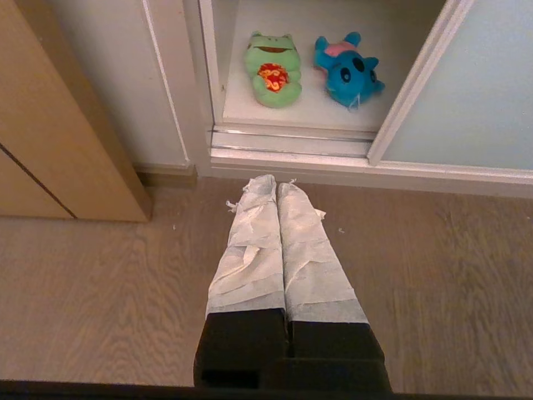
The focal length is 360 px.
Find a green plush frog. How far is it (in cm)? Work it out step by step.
Location: (271, 59)
Edge pixels: (270, 36), (275, 107)
Apparent size = sqrt((275 - 270)^2 + (107 - 36)^2) = 71 px
Real size ≈ 15.9 cm
Distance from the camera = focal length * real size / apparent size = 360 * 15.9 / 71 = 80.6 cm
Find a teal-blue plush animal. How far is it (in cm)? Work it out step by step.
Location: (352, 84)
Edge pixels: (337, 42), (364, 101)
Apparent size = sqrt((364 - 337)^2 + (101 - 42)^2) = 65 px
Real size ≈ 14.6 cm
Distance from the camera = focal length * real size / apparent size = 360 * 14.6 / 65 = 80.9 cm
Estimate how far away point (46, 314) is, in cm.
69.2
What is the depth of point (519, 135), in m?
0.632
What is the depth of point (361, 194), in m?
0.793
